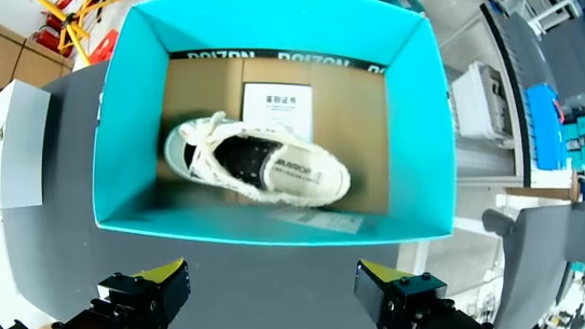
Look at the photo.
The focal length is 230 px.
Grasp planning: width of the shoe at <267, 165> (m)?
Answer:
0.082 m
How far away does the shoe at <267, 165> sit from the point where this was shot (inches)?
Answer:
10.1 in
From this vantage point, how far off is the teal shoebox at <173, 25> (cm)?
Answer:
24.7 cm
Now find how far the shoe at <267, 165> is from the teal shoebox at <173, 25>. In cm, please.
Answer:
25.1 cm
